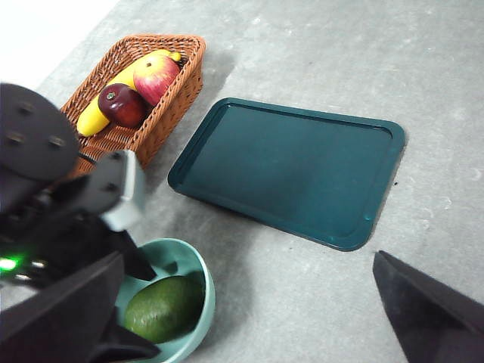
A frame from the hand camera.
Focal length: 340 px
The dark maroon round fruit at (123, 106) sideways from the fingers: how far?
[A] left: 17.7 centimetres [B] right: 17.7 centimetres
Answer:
[A]
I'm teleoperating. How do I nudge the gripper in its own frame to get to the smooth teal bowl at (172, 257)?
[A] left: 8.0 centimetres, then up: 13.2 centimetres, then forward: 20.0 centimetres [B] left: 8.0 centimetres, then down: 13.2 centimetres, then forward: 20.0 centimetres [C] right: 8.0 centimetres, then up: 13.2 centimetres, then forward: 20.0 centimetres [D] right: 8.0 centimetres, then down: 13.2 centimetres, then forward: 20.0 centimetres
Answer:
[B]
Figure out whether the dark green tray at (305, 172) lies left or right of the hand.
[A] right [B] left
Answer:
[A]
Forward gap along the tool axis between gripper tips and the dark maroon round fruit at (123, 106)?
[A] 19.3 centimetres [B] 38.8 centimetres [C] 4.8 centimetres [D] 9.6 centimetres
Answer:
[B]
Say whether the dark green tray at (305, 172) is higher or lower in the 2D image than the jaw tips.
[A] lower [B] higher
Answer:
[B]
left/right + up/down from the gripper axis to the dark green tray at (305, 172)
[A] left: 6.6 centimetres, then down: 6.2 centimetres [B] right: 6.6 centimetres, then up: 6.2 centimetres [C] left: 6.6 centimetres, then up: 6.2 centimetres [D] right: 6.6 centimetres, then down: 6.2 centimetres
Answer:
[D]
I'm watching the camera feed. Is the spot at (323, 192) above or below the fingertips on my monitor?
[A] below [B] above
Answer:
[B]
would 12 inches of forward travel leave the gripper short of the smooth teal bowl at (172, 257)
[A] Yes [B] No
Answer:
[B]
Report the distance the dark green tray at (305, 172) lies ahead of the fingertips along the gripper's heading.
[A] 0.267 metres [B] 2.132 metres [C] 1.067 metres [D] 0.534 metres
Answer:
[A]
